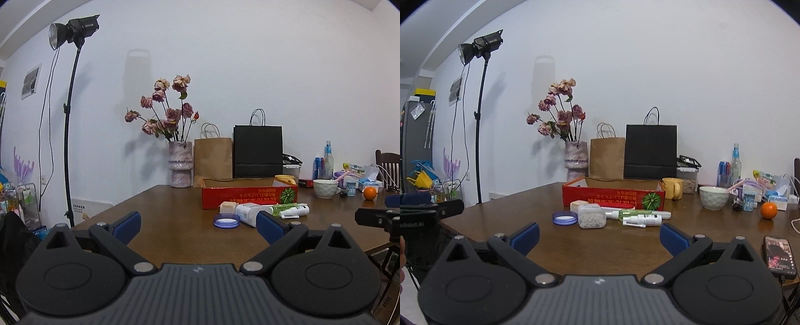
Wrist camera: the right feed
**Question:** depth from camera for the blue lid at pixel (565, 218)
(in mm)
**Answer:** 472 mm

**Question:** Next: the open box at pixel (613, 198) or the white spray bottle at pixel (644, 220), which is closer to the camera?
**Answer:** the white spray bottle

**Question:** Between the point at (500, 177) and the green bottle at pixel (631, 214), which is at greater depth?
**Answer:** the point at (500, 177)

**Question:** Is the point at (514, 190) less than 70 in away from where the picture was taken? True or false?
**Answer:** true

